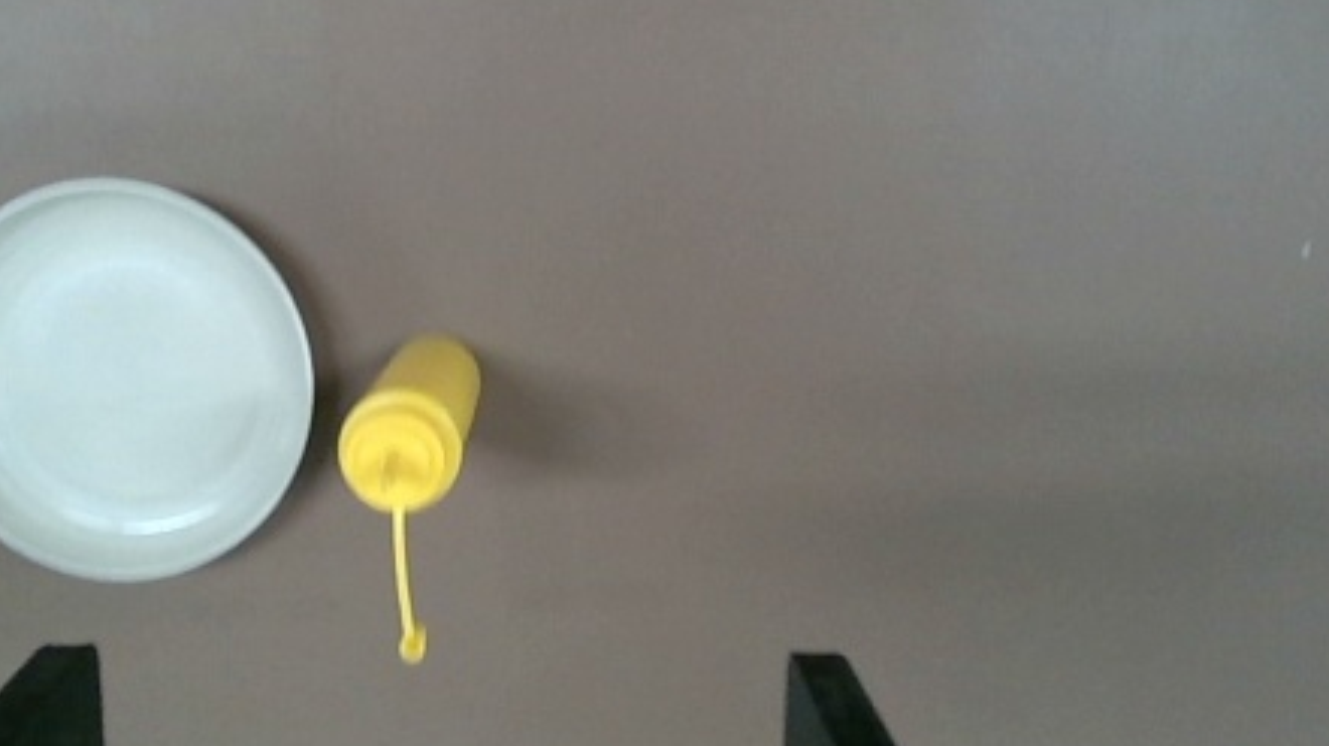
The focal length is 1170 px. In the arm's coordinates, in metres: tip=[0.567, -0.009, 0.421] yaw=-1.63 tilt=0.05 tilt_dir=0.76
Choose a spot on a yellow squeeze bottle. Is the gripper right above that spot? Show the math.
Yellow squeeze bottle: at (406, 430)
Going straight down, the gripper lands at: (534, 305)
Gap right in the image ≈ -0.045 m
Gap up in the image ≈ -0.029 m
Image right, in the arm's axes = (cos(yaw), sin(yaw)) = (cos(-1.63), sin(-1.63)) = (-0.059, -0.998)
Image up, in the arm's axes = (-sin(yaw), cos(yaw)) = (0.998, -0.059)
Move = gap right × image right + gap up × image up = -0.045 × (-0.059, -0.998) + (-0.029) × (0.998, -0.059) = (-0.026, 0.047) m
Goal = tip + move = (0.567, -0.009) + (-0.026, 0.047) = (0.541, 0.038) m
Distance to move = √((-0.026)² + 0.047²) = 0.054 m
Lined up (within 0.02 m)? 0.054 ≥ 0.02, so no
